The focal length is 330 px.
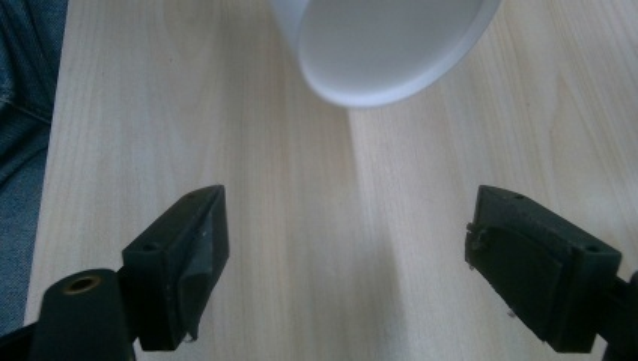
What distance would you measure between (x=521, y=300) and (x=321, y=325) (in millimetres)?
80

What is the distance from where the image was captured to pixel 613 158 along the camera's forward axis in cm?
16.1

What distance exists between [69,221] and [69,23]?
4.11 inches

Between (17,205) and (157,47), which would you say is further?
(17,205)

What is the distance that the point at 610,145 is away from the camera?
0.16 metres

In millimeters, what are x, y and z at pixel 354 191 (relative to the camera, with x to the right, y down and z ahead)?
(16, 5, 150)

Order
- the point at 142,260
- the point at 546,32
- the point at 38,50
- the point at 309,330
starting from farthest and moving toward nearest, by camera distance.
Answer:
the point at 38,50 → the point at 546,32 → the point at 309,330 → the point at 142,260

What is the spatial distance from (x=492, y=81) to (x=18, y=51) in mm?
295

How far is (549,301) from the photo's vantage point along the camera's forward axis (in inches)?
2.64

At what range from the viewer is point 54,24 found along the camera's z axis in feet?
0.74

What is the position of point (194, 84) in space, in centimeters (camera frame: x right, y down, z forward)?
(-6.1, -4.7, 16.1)

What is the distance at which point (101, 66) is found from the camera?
0.527ft

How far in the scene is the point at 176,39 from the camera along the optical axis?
167mm

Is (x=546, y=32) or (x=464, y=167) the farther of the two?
(x=546, y=32)

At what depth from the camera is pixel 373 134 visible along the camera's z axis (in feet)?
0.52

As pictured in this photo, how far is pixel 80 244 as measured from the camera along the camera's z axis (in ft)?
0.45

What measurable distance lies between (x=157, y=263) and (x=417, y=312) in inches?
4.38

